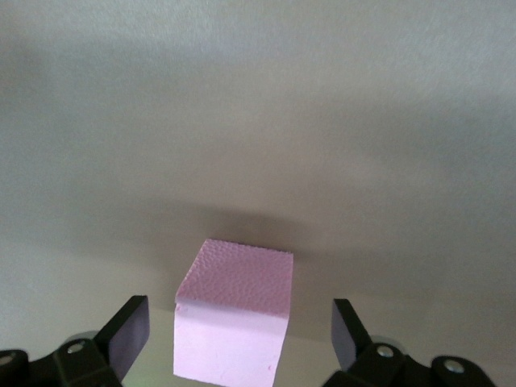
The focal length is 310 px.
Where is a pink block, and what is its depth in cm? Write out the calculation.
Pixel: (234, 293)
Opposite edges: (176, 305), (286, 324)
Span in pixels = sqrt((286 - 176)**2 + (324 - 305)**2) = 112 px
Physical span ~ 5.7 cm
Depth = focal length * physical span / span in pixels = 310 * 5.7 / 112 = 15.8 cm
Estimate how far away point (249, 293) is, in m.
0.168
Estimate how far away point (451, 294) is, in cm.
20.7
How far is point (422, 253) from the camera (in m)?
0.197
